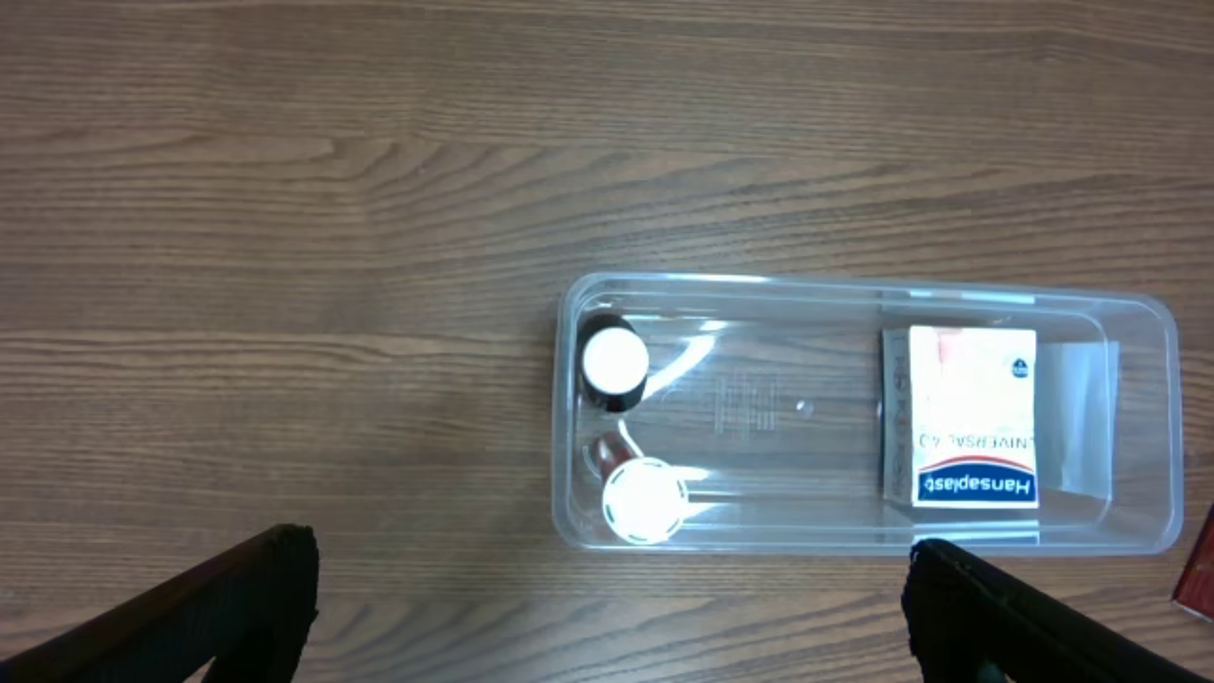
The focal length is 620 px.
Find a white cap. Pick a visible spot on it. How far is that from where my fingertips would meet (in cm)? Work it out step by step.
Where the fingertips would meet: pixel (605, 561), depth ≈ 9.5 cm
White cap: pixel (642, 490), depth ≈ 24.2 cm
Ahead = object depth - fingertip depth = 24.2 - 9.5 = 14.7 cm
Right of the fingertips ≈ 1.3 cm
Down from the fingertips ≈ 2.4 cm
Total distance = sqrt(ahead^2 + right^2 + down^2) = sqrt(14.7^2 + 1.3^2 + 2.4^2) = 15.0 cm
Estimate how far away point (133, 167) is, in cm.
36.8
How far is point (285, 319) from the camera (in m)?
0.371
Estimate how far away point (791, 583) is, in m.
0.389
